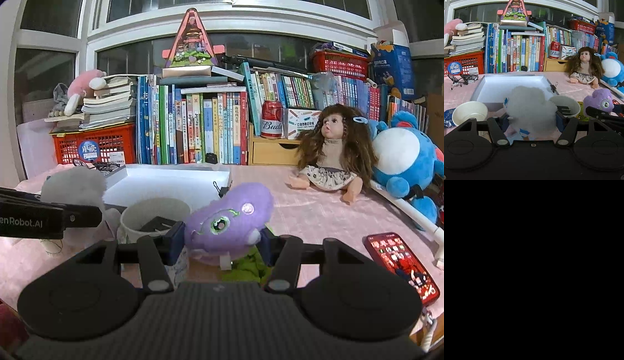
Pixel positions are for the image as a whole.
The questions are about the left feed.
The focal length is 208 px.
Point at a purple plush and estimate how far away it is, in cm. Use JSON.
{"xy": [230, 219], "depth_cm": 12.7}
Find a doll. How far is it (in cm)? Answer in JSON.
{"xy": [333, 155], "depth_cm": 45.8}
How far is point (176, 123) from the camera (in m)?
0.644
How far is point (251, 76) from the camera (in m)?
0.614
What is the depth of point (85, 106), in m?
0.567
